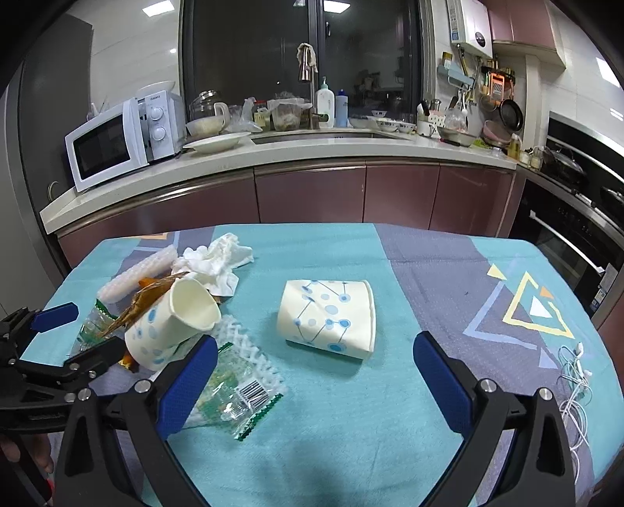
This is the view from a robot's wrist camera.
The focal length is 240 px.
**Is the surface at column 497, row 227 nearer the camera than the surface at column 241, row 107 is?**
no

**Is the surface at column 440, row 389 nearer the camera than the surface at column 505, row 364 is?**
yes

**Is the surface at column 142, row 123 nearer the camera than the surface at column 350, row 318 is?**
no

